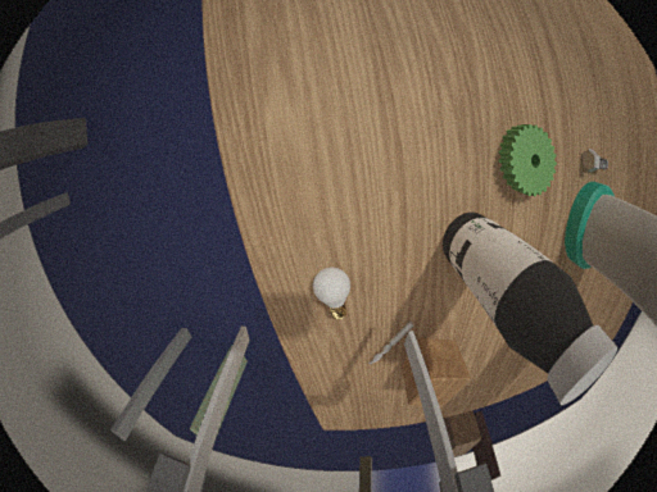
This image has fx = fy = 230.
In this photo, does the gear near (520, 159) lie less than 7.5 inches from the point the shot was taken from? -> Yes.
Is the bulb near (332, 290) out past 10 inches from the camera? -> No.
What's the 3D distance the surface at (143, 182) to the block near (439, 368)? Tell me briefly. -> The distance is about 53.0 inches.
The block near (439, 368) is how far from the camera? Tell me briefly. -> I'd say 6.2 inches.
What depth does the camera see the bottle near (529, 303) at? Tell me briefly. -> 2.5 inches or so.
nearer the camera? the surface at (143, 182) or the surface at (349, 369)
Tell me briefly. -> Closer: the surface at (349, 369)
